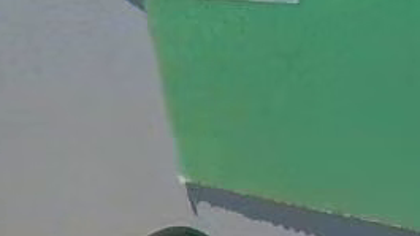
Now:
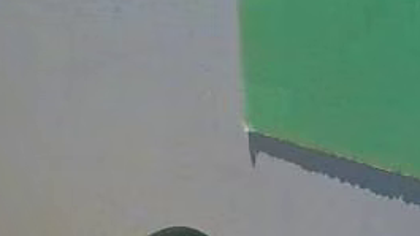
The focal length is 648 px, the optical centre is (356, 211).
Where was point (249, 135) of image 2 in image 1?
[186, 186]
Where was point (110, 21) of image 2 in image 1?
[29, 82]
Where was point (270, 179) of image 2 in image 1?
[212, 229]
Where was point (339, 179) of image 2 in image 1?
[281, 224]
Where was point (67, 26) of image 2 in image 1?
out of view
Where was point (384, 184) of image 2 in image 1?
[326, 226]
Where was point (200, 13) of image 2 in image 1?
[119, 69]
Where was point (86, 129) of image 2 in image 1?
[21, 191]
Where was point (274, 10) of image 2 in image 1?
[193, 62]
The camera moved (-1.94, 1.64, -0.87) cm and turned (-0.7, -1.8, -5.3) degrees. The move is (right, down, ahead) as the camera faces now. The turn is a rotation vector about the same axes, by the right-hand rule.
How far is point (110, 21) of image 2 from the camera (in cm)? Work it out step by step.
Same point in image 1: (29, 82)
Lens distortion: small
Without the rotation = (29, 82) rotated by (0.7, 1.8, 5.3) degrees = (67, 47)
Parallax in x = 67 - 110 = -43 px
Pixels from centre = 67 - 356 = -289 px
Depth = (focal length * move right - pixels from centre * move ahead) / parallax = (648 * (-1.94) - (-289) * (-0.87)) / (-43) = (-1257.12 - 251.43) / (-43) = -1508.55 / (-43) = 35.1 cm
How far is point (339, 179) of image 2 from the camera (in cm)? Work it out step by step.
Same point in image 1: (281, 224)
Lens distortion: small
Without the rotation = (281, 224) rotated by (0.7, 1.8, 5.3) degrees = (301, 210)
Parallax in x = 301 - 339 = -38 px
Pixels from centre = 301 - 356 = -55 px
Depth = (focal length * move right - pixels from centre * move ahead) / parallax = (648 * (-1.94) - (-55) * (-0.87)) / (-38) = (-1257.12 - 47.85) / (-38) = -1304.97 / (-38) = 34.3 cm
